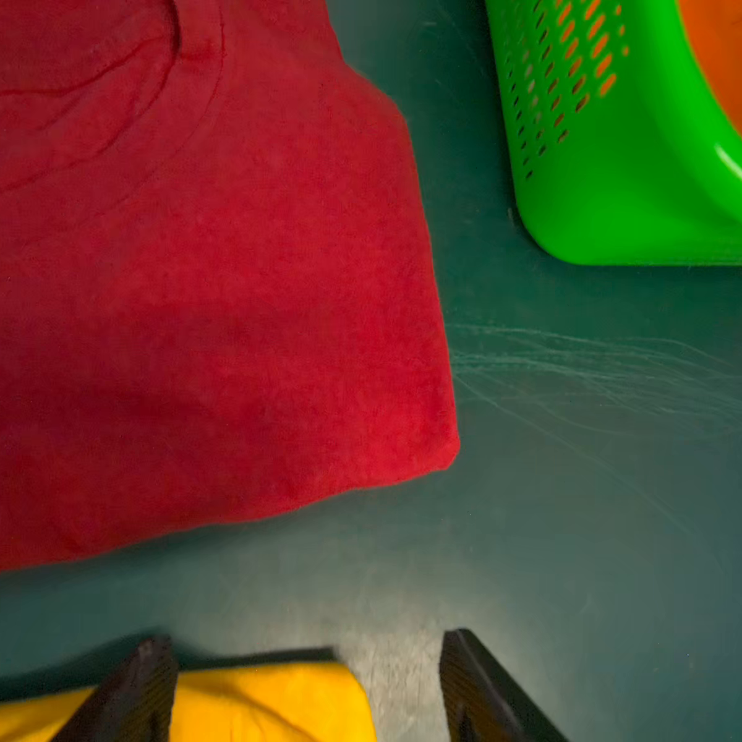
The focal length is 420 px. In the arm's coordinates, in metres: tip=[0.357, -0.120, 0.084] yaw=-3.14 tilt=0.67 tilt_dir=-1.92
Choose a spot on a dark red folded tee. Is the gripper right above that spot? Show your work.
Dark red folded tee: pixel (83, 309)
Going straight down, the gripper lands at: (266, 547)
Error right in the image ~ -0.069 m
Error up in the image ~ 0.083 m
Image right, in the arm's axes = (cos(yaw), sin(yaw)) = (cos(-3.14), sin(-3.14)) = (-1.000, -0.002)
Image up, in the arm's axes = (-sin(yaw), cos(yaw)) = (0.002, -1.000)
Move = error right * image right + error up * image up = -0.069 * (-1.000, -0.002) + 0.083 * (0.002, -1.000) = (0.069, -0.083) m
Target = tip + move = (0.357, -0.120) + (0.069, -0.083) = (0.426, -0.203) m
Distance to move = sqrt(0.069**2 + (-0.083)**2) = 0.108 m
Lined up (within 0.02 m)? 0.108 >= 0.02, so no
